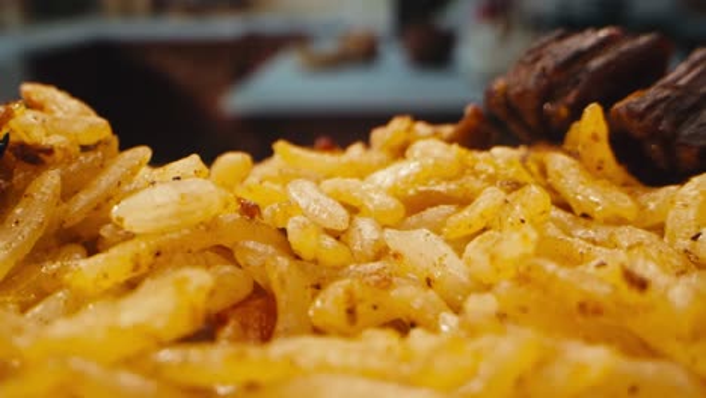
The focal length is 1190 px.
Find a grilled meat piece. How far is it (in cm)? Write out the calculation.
Position in the image: (574, 79)
Edge pixels: (491, 112), (667, 41)
Span in the image = √((667 - 491)² + (112 - 41)²) = 190 px
Actual span ≈ 2.1 cm
Depth = focal length × actual span / span in the image = 1190 × 2.1 / 190 = 13.2 cm
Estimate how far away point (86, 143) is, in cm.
12.0
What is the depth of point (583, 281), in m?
0.105
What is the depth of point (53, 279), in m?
0.112
